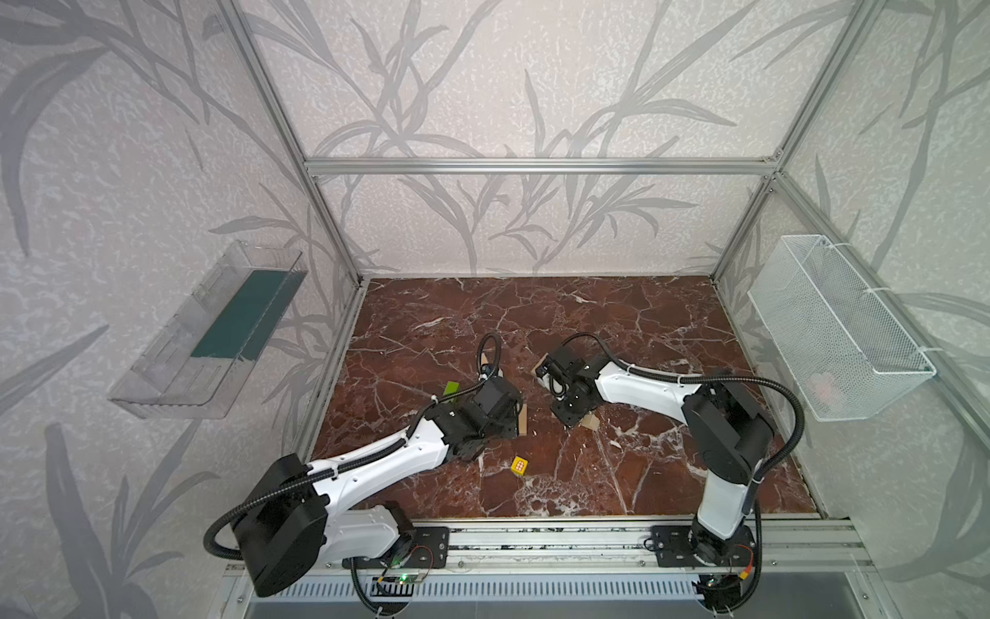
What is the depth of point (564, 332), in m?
1.10
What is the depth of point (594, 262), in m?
1.25
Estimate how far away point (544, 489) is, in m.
0.83
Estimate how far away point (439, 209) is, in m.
1.10
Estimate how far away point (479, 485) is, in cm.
83.4
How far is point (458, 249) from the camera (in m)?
1.21
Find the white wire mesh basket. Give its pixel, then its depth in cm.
(845, 351), 64.6 cm
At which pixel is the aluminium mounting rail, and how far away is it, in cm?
(466, 549), 76.4 cm
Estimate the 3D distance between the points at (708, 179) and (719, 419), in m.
0.77
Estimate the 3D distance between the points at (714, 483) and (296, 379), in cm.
95.7
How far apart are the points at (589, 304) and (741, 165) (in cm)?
53.7
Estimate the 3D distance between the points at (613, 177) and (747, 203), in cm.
40.2
